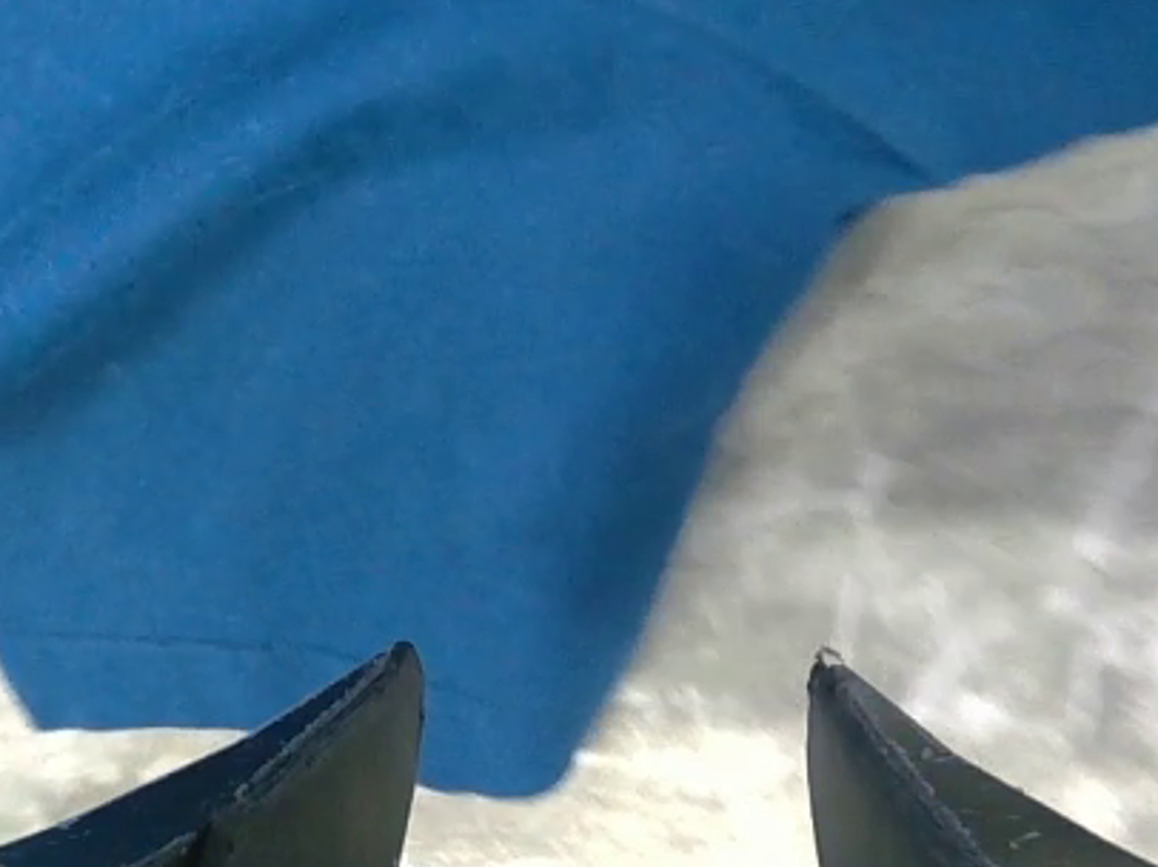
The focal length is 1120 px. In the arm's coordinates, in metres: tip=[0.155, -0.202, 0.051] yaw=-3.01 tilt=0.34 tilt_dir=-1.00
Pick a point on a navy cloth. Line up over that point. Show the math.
Navy cloth: at (300, 246)
Where the gripper would land: (663, 512)
Gap right in the picture ≈ -0.057 m
Gap up in the picture ≈ 0.043 m
Picture right, in the arm's axes = (cos(yaw), sin(yaw)) = (cos(-3.01), sin(-3.01)) = (-0.991, -0.131)
Picture up, in the arm's axes = (-sin(yaw), cos(yaw)) = (0.131, -0.991)
Move = gap right · picture right + gap up · picture up = -0.057 · (-0.991, -0.131) + 0.043 · (0.131, -0.991) = (0.062, -0.035) m
Target = tip + move = (0.155, -0.202) + (0.062, -0.035) = (0.217, -0.237) m
Distance to move = √(0.062² + (-0.035)²) = 0.071 m
Already lined up (within 0.02 m)? 0.071 ≥ 0.02, so no
